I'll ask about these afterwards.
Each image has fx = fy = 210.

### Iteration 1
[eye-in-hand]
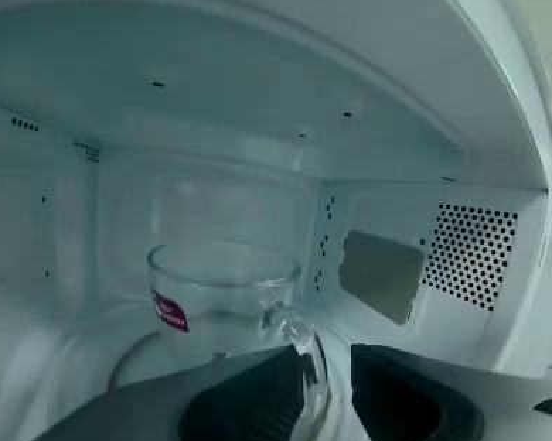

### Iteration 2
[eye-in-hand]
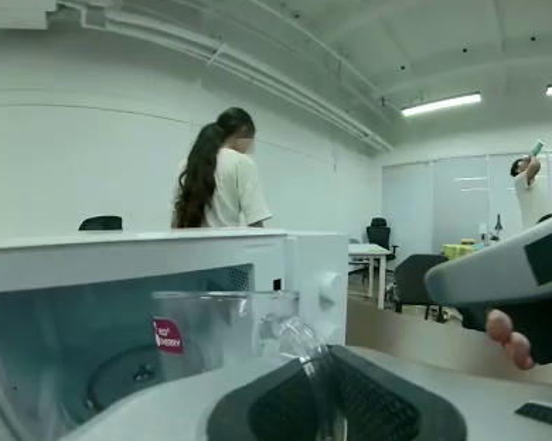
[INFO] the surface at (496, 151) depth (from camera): 240.7 centimetres.
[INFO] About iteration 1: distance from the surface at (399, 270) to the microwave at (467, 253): 6.4 centimetres.
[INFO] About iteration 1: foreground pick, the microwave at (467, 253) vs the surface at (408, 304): The microwave at (467, 253).
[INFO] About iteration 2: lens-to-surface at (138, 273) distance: 17.6 centimetres.
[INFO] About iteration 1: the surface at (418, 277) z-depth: 14.3 centimetres.
